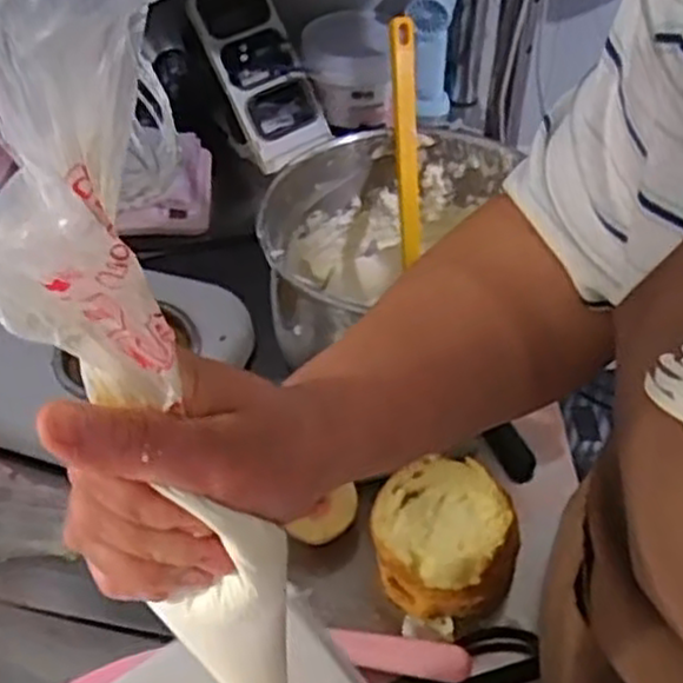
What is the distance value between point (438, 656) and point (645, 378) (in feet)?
1.074

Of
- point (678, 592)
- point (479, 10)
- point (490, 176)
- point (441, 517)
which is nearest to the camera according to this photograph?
point (678, 592)

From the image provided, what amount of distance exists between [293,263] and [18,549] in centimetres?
31.9

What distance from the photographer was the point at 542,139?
41.8cm

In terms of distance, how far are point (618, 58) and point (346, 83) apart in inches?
26.46

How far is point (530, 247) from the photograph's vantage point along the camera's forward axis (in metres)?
0.405

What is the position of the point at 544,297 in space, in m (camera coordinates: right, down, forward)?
(0.092, -0.020, 0.398)

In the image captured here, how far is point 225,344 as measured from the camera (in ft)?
2.521

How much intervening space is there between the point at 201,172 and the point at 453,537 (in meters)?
0.579

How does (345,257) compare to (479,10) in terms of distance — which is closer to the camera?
(345,257)

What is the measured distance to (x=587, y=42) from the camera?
108.0 centimetres

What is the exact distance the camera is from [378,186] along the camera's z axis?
28.86 inches

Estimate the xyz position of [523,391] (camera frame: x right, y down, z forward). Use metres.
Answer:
(0.084, 0.023, 0.406)

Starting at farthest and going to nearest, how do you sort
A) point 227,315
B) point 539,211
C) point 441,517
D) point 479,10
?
point 479,10, point 227,315, point 441,517, point 539,211

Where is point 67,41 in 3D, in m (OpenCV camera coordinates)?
(-0.068, -0.075, 0.210)

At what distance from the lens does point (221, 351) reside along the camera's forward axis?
0.767 meters

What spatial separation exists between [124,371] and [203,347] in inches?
19.68

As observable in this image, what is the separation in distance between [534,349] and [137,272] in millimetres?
225

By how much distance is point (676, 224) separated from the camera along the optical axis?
293mm

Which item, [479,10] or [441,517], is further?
[479,10]

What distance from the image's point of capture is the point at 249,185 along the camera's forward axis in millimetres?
1051

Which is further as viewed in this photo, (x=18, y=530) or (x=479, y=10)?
(x=479, y=10)

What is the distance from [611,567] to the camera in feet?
1.312
